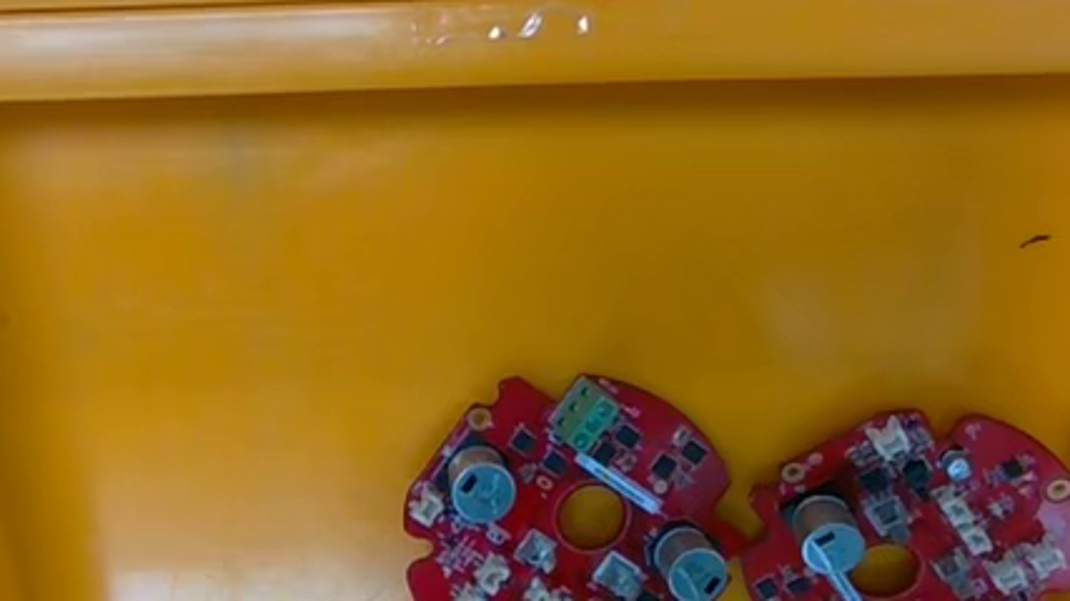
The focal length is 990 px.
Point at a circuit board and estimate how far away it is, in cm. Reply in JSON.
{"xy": [509, 597], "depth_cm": 27.0}
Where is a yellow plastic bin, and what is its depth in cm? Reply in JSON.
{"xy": [246, 41], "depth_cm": 17.4}
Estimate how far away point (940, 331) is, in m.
0.262
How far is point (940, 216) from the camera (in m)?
0.251
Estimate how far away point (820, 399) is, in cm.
26.8
